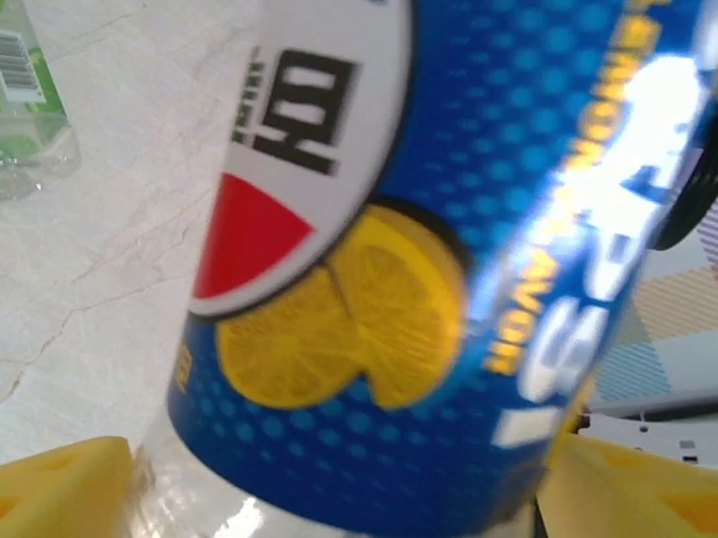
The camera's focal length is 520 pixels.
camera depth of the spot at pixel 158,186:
0.33 m
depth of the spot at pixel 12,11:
0.23 m
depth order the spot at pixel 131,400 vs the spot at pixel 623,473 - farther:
the spot at pixel 131,400
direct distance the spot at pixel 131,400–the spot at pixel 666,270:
0.56 m
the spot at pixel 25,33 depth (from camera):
0.23 m
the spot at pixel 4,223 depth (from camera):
0.25 m
